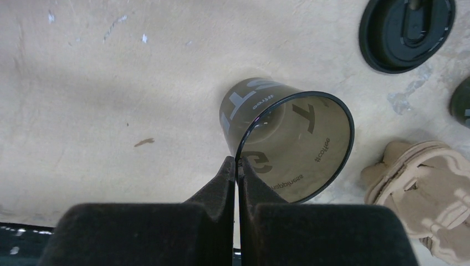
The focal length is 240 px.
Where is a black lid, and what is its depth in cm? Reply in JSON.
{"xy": [405, 25], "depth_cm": 21.4}
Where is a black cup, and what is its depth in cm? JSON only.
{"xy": [287, 126], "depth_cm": 22.2}
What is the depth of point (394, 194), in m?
0.295
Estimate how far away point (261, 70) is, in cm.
23.1
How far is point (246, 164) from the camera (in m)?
0.125
